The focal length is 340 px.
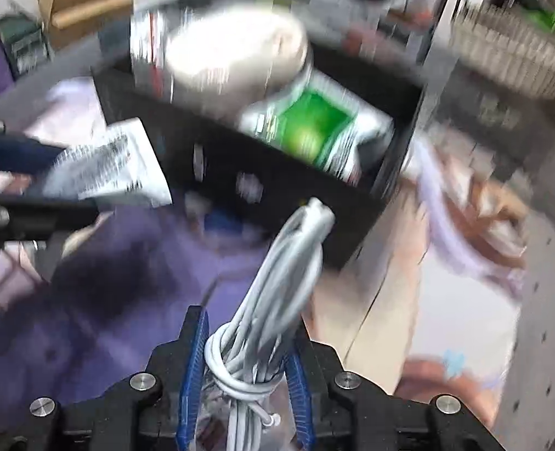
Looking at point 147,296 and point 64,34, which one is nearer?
point 147,296

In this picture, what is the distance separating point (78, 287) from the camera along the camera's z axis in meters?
0.166

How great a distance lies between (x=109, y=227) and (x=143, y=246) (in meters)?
0.027

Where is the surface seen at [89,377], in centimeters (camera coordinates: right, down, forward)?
(-9.6, 7.9, 14.2)

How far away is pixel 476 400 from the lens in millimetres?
163

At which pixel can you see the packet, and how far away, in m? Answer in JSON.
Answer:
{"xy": [112, 170], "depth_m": 0.139}

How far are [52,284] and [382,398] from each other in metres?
0.183

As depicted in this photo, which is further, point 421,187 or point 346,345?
point 421,187

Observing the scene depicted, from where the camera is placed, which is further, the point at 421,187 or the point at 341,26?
the point at 341,26

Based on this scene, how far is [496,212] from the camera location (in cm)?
25.0

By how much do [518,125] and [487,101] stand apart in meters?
0.151

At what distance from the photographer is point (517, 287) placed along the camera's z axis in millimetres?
213

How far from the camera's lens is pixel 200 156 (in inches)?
7.24

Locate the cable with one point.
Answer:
(271, 294)

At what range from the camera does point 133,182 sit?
0.463ft

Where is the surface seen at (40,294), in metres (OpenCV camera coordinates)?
(-0.138, 0.040, 0.159)

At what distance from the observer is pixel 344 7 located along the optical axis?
122.3 centimetres

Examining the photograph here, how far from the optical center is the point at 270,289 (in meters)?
0.096

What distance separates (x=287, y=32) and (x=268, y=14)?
21 millimetres

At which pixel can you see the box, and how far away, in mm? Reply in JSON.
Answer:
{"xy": [282, 190], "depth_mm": 172}
